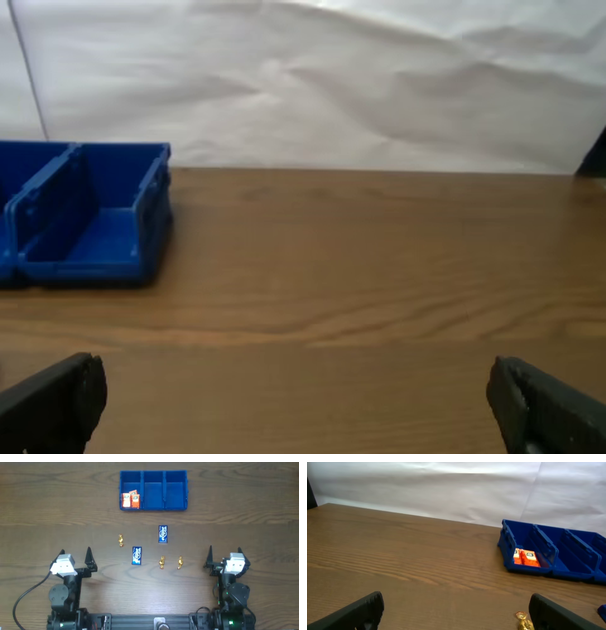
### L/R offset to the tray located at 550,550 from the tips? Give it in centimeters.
right by 21.4

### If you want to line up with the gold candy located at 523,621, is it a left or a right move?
right

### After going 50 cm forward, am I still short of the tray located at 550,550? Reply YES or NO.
NO

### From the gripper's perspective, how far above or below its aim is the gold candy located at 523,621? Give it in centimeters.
down by 15.9

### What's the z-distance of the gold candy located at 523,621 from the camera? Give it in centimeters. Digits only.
26.1

